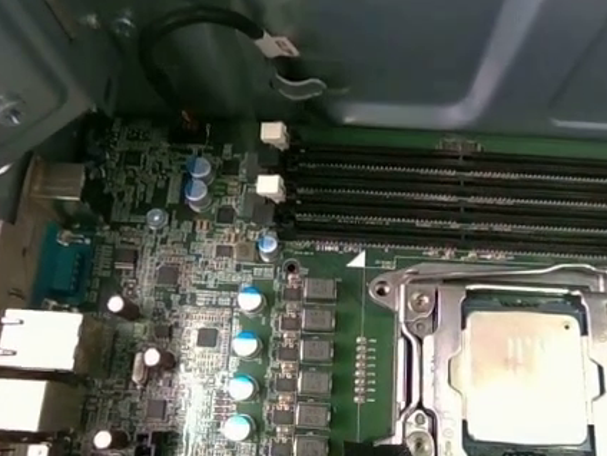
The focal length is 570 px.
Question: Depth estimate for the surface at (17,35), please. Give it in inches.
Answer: 5.3 in

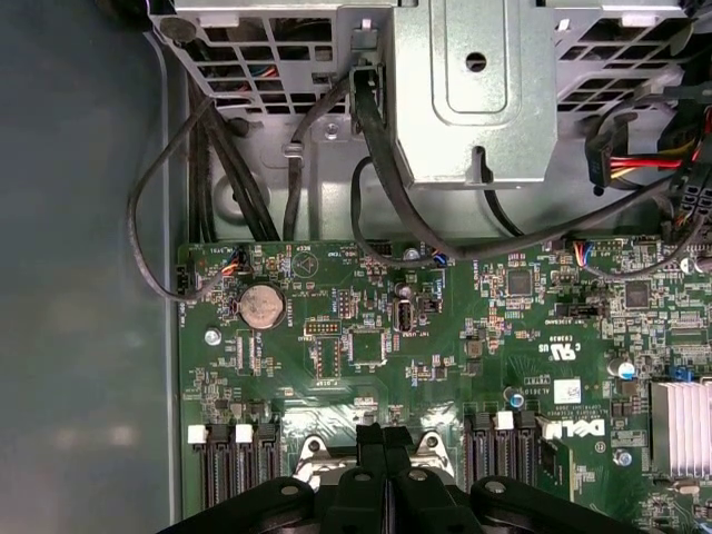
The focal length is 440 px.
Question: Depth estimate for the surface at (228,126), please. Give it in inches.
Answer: 8.6 in

